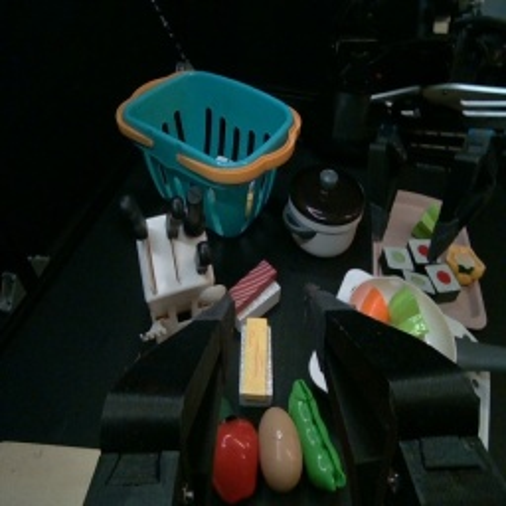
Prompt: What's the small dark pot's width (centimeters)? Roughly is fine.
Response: 11

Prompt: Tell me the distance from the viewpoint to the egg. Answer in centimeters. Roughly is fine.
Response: 29

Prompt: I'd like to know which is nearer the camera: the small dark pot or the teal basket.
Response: small dark pot

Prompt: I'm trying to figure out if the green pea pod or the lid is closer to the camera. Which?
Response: green pea pod

